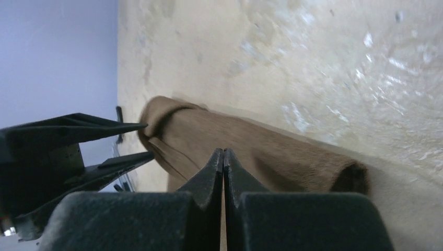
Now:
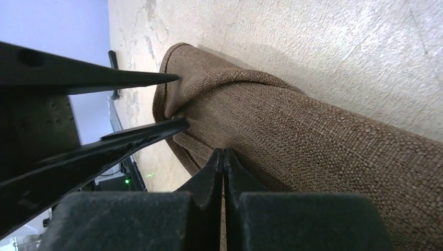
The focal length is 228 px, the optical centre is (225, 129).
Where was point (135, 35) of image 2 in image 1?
[136, 94]
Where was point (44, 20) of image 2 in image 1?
[70, 87]
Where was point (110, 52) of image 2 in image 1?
[117, 107]
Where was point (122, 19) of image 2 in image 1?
[127, 84]
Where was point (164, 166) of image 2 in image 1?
[155, 182]
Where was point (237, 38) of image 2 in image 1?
[186, 93]
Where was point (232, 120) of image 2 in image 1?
[182, 131]
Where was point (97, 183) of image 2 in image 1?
hidden
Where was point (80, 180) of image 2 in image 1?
moved
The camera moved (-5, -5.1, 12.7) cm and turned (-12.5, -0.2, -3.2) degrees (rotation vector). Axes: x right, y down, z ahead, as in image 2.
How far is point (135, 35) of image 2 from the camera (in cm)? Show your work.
Match in image 1: (136, 94)
Lens distortion: small
With the camera's turn undone = (136, 94) rotated by (12.5, 0.2, 3.2) degrees = (135, 35)
Disparity in x = 135 − 135 = 0 px, too small to triangulate
Estimated depth ≈ 32.2 cm
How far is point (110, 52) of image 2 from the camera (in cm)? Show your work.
Match in image 1: (117, 107)
Lens distortion: small
With the camera's turn undone = (117, 107) rotated by (12.5, 0.2, 3.2) degrees = (116, 49)
Disparity in x = 116 − 110 = 6 px, too small to triangulate
Estimated depth ≈ 46.3 cm
